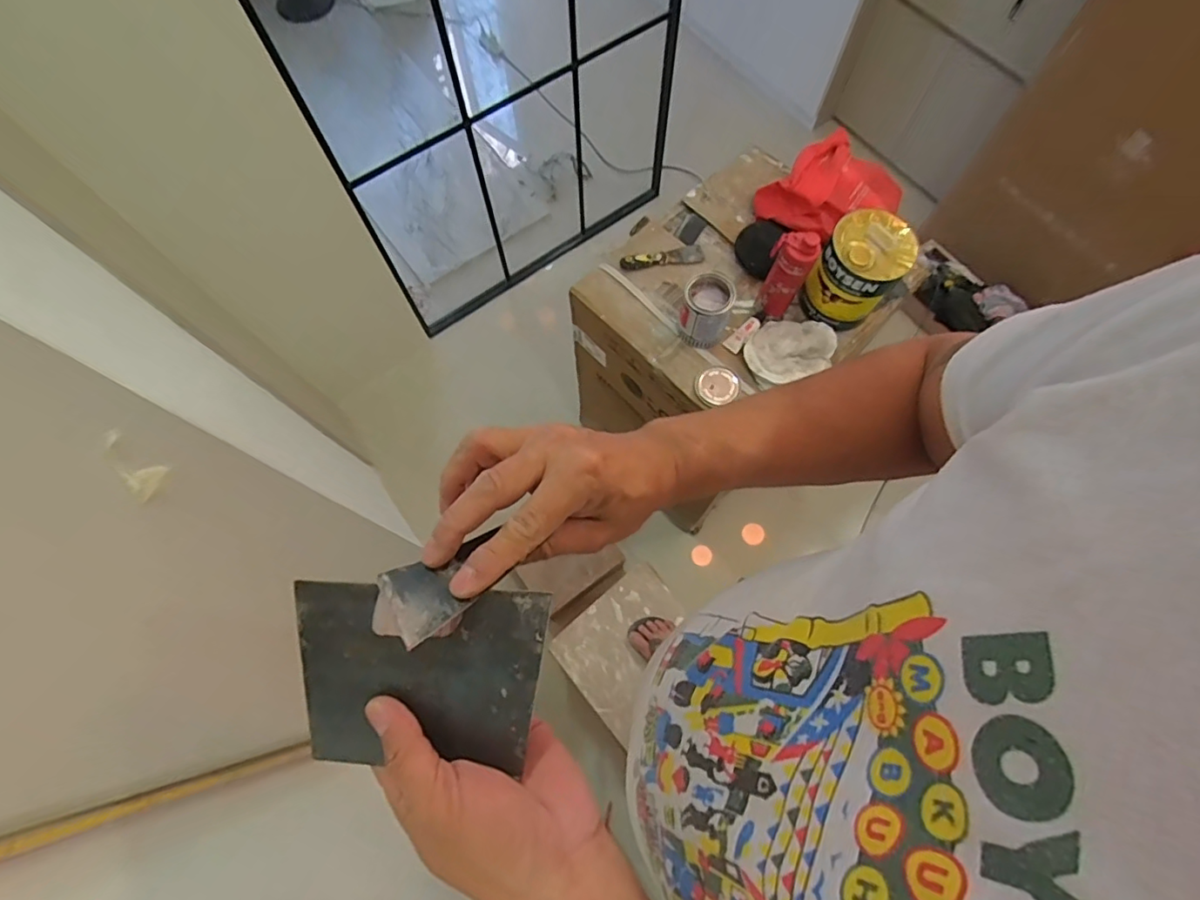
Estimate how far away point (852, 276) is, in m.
1.041
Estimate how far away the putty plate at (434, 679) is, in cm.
29.3
